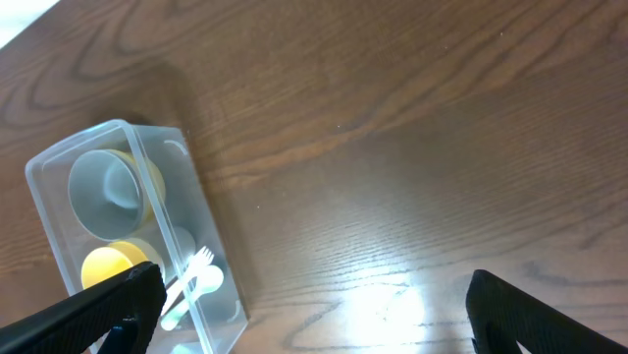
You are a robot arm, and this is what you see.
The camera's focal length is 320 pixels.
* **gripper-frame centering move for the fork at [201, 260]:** left 5.3 inches / down 7.2 inches
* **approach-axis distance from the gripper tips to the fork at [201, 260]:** 9.3 inches
